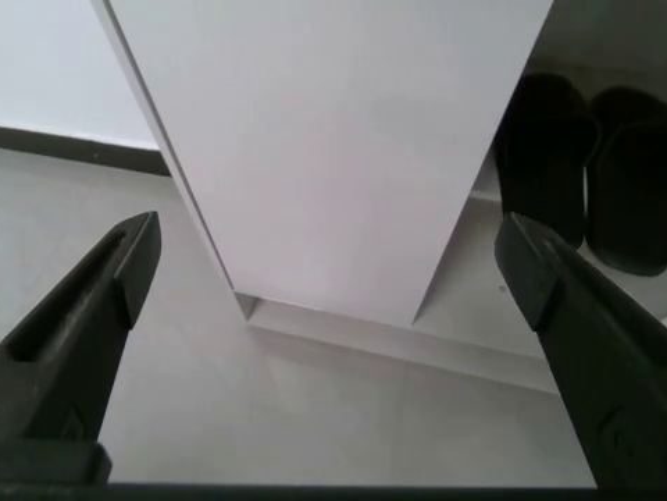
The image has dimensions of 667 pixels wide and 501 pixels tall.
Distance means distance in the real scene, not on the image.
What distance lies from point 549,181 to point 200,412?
0.616 meters

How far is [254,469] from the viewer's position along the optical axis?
70.3 cm

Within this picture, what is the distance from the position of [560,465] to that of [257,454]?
470 mm

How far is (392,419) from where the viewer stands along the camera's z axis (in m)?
0.737

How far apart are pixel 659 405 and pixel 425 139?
0.942 ft

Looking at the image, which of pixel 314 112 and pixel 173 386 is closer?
pixel 314 112

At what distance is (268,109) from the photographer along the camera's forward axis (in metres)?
0.341

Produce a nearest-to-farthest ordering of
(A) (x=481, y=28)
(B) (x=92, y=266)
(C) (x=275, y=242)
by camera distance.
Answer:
(B) (x=92, y=266) < (A) (x=481, y=28) < (C) (x=275, y=242)

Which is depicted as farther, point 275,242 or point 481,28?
point 275,242

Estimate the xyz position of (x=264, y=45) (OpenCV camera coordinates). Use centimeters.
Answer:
(-4.6, -13.5, 29.2)

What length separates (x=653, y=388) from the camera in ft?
0.253

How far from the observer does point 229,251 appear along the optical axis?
558 mm

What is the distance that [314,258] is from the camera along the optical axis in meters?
0.531

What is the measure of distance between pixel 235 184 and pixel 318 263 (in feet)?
0.515

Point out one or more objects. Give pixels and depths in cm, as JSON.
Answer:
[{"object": "black slippers", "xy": [602, 167], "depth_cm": 46.2}]

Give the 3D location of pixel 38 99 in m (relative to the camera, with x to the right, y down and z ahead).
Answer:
(-0.566, -0.290, 0.813)

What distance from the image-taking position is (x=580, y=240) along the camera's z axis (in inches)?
17.48

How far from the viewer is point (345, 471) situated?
705 mm
